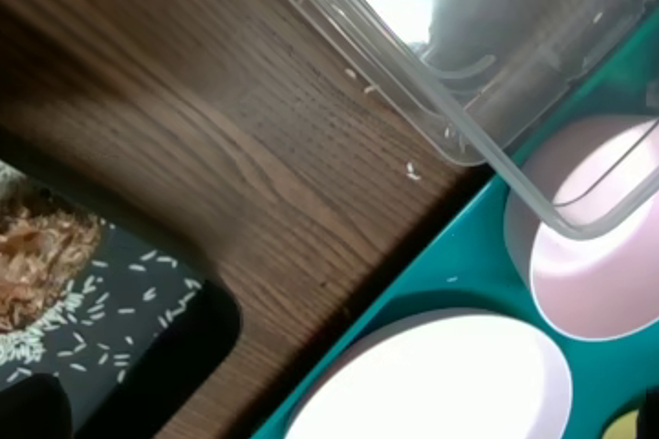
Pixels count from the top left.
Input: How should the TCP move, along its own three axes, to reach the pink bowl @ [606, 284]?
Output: Right 14.1 cm, then down 11.7 cm, then forward 20.6 cm
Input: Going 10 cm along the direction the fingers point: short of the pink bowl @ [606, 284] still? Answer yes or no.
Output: Yes
